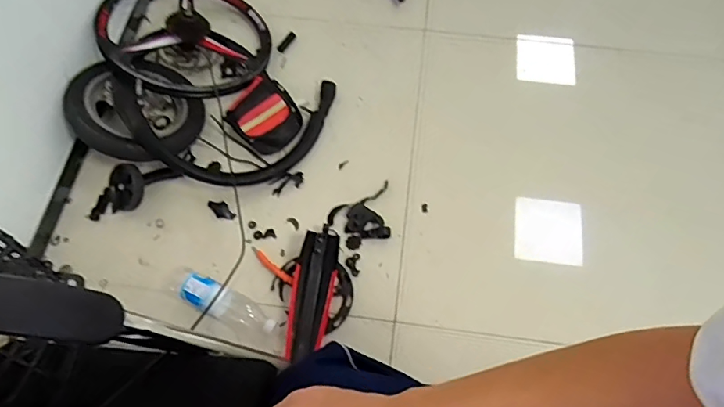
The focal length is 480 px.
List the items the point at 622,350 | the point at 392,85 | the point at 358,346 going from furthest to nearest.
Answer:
the point at 392,85
the point at 358,346
the point at 622,350

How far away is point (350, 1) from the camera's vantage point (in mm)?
1300

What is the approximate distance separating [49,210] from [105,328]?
2.878ft

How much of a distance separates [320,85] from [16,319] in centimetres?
94.1

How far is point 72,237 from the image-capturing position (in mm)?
1089

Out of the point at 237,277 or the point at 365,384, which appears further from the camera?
the point at 237,277

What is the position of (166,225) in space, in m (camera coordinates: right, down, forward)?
(-0.443, 0.049, 1.092)

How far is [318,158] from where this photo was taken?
3.854ft

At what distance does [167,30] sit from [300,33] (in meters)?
0.335

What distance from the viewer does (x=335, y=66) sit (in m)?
1.257

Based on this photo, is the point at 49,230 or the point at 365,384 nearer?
the point at 365,384

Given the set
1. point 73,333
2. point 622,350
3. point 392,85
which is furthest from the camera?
point 392,85

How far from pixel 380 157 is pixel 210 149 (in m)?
0.407

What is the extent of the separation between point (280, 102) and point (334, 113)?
0.449 ft

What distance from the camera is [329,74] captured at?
4.106 ft

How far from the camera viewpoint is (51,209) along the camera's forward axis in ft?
3.707

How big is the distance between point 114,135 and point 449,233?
0.771 m

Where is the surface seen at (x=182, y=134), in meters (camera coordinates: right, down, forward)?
(-0.424, -0.164, 1.141)

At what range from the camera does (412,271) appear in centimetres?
108.4

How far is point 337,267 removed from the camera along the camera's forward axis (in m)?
1.041

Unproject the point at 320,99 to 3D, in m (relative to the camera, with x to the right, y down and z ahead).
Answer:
(-0.105, -0.259, 1.208)

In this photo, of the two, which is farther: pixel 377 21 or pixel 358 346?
pixel 377 21

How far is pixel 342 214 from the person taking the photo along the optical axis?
3.611ft
